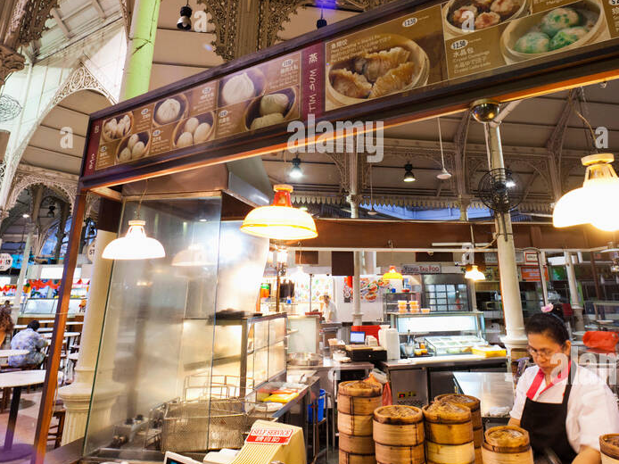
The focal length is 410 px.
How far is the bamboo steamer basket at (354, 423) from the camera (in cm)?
207.2
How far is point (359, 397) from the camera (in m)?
2.129
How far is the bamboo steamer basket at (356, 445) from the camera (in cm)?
206.6
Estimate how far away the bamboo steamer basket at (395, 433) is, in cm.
181.7
